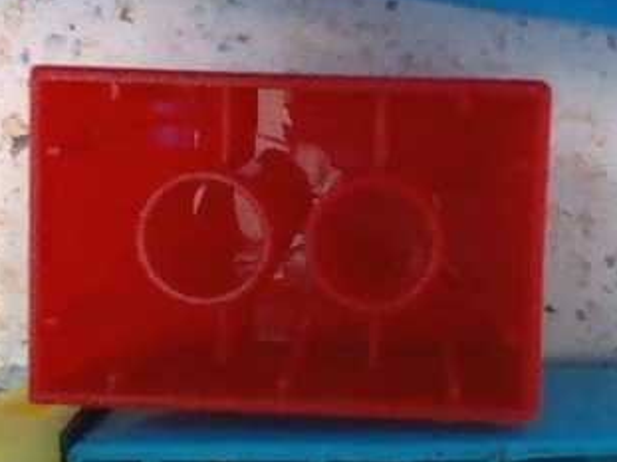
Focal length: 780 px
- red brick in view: Yes
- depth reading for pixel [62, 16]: 4 inches
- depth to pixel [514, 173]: 3 inches
